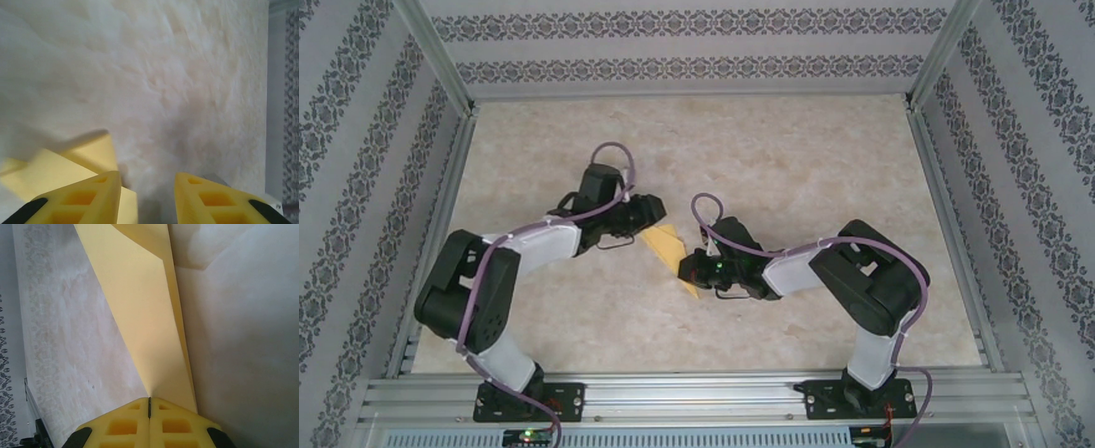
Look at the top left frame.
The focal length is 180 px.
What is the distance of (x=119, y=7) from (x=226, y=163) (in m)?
0.325

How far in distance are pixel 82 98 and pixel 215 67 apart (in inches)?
9.74

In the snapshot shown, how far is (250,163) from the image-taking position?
18.45 inches

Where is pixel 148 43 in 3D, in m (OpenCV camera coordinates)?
(0.003, -0.076, 0.198)

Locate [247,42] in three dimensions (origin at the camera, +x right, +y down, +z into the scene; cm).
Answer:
(24.4, -17.2, 43.9)

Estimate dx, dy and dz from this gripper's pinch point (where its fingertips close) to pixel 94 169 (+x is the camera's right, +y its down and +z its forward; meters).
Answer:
(-0.044, 0.013, 0.059)

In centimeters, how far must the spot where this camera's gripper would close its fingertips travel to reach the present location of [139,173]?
10.2

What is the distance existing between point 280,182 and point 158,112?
0.613m

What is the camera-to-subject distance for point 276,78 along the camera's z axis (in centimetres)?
60.8

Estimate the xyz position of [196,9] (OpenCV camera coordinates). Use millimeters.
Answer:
(73, -153, 267)

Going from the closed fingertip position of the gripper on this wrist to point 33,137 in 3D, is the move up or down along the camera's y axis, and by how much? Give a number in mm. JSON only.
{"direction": "up", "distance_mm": 19}

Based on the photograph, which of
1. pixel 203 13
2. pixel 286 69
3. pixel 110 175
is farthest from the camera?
pixel 286 69

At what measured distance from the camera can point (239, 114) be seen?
1.331 feet

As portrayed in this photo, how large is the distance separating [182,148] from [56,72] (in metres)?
0.180

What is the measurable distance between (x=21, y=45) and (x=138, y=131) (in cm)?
11.9

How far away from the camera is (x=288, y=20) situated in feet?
1.964

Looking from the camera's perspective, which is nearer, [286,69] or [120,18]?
[120,18]

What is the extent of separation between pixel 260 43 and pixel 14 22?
1.983 feet

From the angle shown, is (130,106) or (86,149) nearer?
(86,149)

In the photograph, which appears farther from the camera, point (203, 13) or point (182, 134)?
point (203, 13)

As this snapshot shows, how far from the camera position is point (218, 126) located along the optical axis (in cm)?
32.7

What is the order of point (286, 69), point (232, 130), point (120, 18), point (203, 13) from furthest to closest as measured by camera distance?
point (286, 69)
point (232, 130)
point (203, 13)
point (120, 18)

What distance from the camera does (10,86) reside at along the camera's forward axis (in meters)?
0.113

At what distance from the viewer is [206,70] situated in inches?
11.49

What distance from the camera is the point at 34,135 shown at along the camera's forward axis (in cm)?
12.2

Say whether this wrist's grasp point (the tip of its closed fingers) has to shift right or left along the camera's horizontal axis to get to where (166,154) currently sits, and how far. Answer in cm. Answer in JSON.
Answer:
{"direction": "right", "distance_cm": 2.4}

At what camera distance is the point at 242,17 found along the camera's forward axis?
0.411 metres
